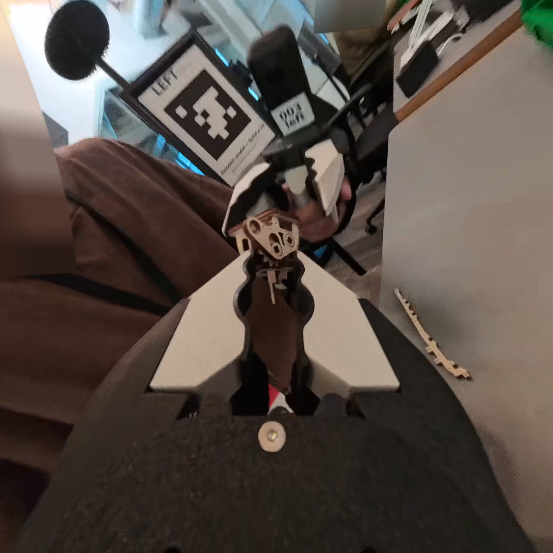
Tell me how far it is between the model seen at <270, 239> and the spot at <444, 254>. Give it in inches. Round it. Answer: About 9 in.
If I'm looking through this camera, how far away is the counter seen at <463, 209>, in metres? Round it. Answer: Close to 0.27 m.
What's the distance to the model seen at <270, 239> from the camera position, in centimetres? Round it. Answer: The camera is 13 cm from the model seen at <270, 239>.
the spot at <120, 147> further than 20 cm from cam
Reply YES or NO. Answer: YES
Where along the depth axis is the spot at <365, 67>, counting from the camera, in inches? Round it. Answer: The depth is 47 in.
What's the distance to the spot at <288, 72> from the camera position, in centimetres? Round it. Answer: Roughly 21 cm.
